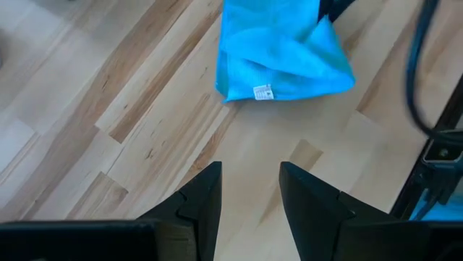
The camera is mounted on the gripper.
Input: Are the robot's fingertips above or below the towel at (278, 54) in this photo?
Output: below
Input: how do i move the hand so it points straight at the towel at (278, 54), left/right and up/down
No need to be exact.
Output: right 4 cm, up 5 cm
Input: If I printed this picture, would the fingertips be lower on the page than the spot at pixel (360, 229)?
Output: no
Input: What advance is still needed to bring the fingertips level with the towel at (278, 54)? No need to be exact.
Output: around 17 cm
